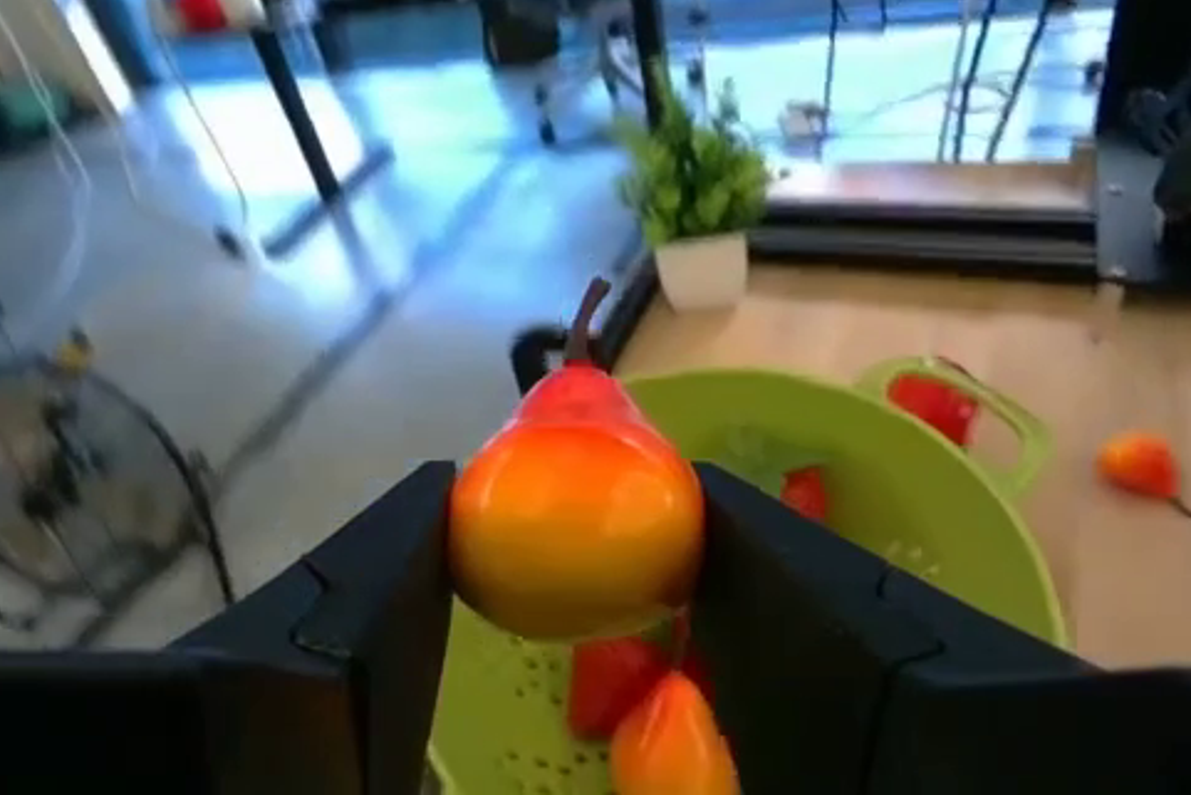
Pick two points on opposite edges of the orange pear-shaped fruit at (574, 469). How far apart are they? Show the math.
Actual size ≈ 2.6 cm
Edge pixels: (507, 423), (699, 556)
Size in the image = √((699 − 507)² + (556 − 423)²) = 234 px
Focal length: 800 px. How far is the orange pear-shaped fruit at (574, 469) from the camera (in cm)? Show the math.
Distance = focal length × actual size ÷ size in the image = 800 × 2.6 ÷ 234 = 8.9 cm
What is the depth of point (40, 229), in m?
3.698
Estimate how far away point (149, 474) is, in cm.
154.8
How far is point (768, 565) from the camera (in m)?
0.077
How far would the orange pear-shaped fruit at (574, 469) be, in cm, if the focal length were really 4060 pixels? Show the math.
Distance = focal length × actual size ÷ size in the image = 4060 × 2.6 ÷ 234 = 45.1 cm
